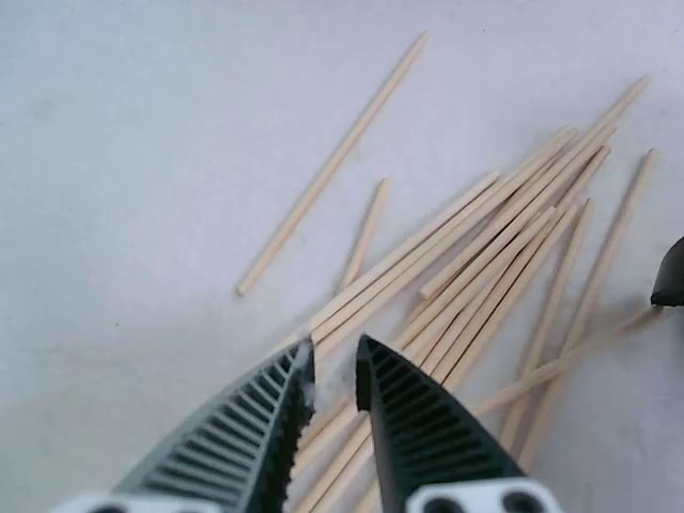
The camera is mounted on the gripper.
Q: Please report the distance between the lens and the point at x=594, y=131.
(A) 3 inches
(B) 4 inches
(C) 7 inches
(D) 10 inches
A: D
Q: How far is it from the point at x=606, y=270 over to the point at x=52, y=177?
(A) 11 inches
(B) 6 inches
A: A
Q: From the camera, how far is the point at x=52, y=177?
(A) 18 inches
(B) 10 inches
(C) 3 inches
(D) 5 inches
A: B
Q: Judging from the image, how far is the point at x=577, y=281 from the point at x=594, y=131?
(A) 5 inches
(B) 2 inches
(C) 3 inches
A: C
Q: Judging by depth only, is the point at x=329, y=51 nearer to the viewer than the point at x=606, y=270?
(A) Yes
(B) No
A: B
